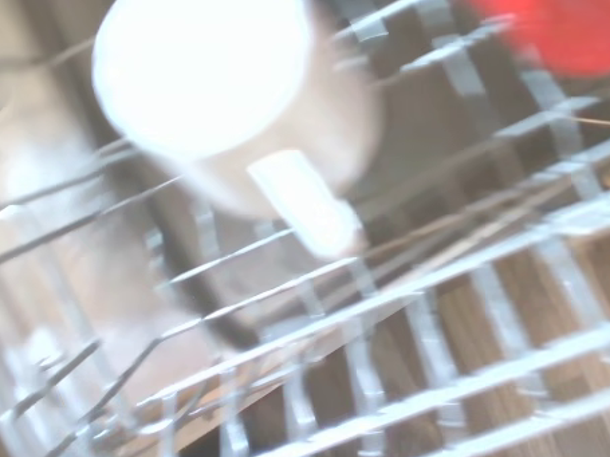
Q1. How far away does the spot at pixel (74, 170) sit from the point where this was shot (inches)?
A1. Approx. 18.0 in

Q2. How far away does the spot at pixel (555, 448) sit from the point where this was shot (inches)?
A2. Approx. 42.5 in

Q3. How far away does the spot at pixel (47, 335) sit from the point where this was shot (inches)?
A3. Approx. 18.8 in

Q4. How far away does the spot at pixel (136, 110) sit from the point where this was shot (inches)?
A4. Approx. 12.3 in

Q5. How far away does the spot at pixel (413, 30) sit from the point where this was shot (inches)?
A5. Approx. 16.0 in

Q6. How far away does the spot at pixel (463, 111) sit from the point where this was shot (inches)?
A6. Approx. 16.6 in

